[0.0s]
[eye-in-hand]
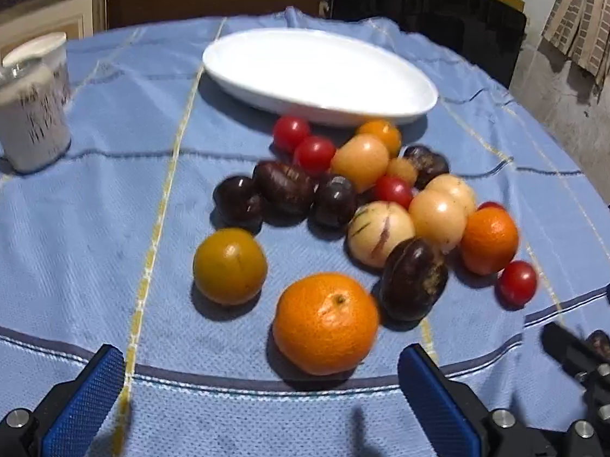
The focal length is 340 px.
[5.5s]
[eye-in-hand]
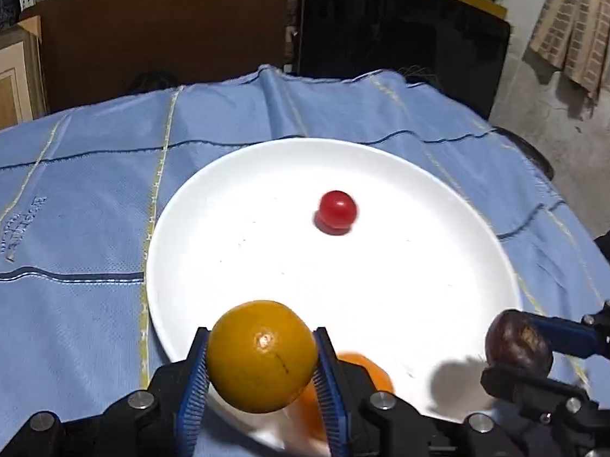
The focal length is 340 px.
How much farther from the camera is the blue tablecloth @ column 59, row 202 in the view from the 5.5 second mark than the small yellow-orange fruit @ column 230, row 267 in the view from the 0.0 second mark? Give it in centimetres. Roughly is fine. 12 centimeters
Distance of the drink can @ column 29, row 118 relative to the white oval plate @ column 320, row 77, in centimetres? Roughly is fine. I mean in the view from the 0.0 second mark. around 31 centimeters
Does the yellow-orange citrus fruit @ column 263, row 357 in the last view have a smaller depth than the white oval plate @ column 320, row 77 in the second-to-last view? yes
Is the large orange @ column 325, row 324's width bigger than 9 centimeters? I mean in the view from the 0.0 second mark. no
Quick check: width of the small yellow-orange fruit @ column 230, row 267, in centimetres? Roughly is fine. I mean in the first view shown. around 4 centimeters
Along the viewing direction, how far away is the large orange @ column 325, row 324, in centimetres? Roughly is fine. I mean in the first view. around 13 centimeters
